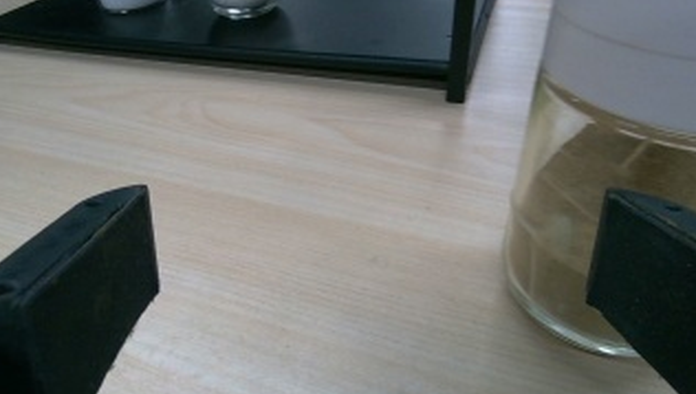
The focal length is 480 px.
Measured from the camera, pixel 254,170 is 23 centimetres away.
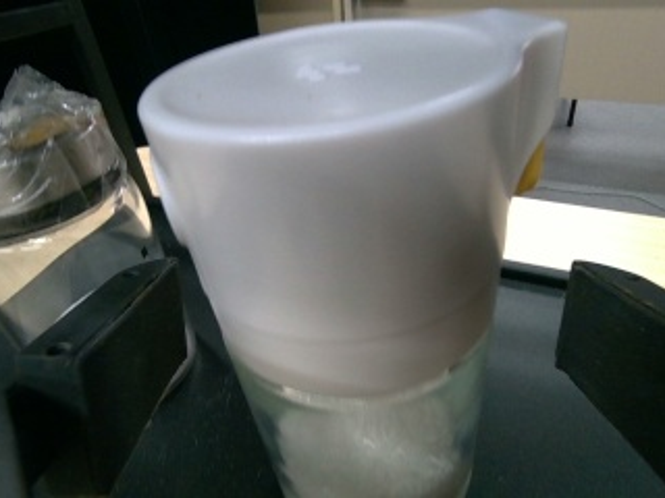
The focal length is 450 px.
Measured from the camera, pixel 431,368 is 8 centimetres away.
